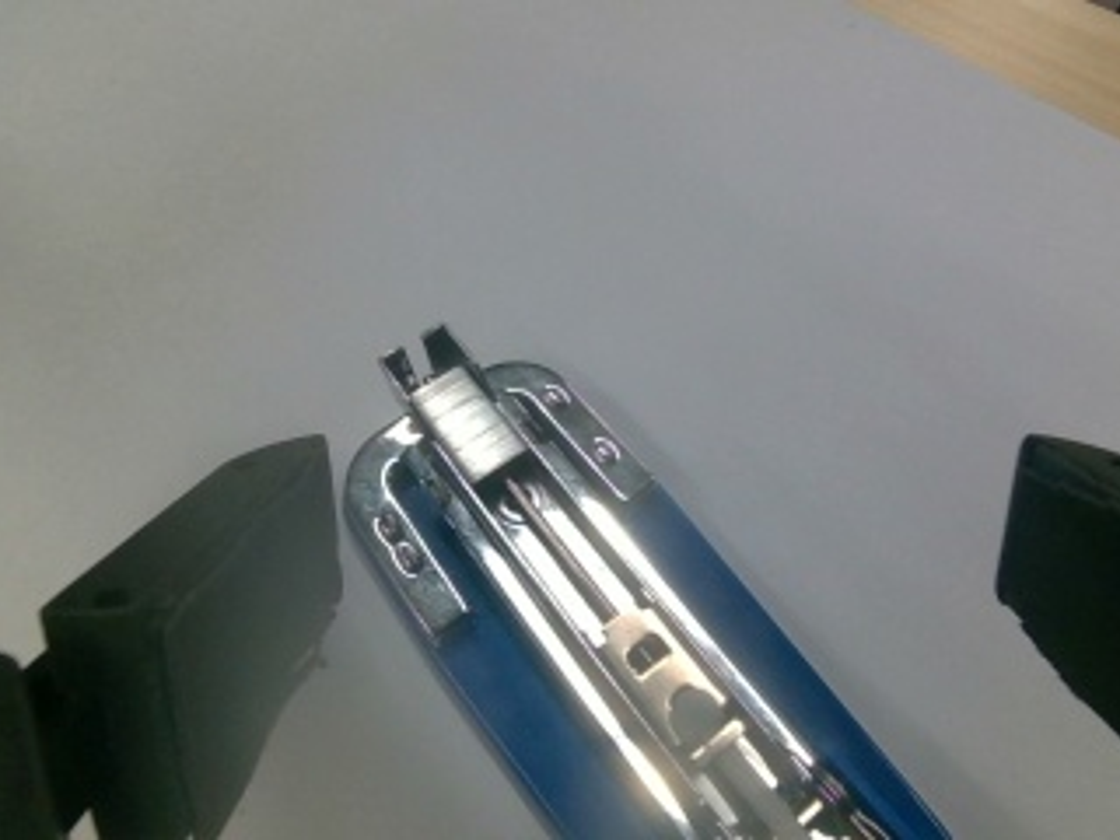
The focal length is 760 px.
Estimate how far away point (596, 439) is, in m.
0.16
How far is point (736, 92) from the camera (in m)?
0.25
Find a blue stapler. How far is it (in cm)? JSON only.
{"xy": [659, 719], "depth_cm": 11.3}
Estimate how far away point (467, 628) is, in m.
0.14
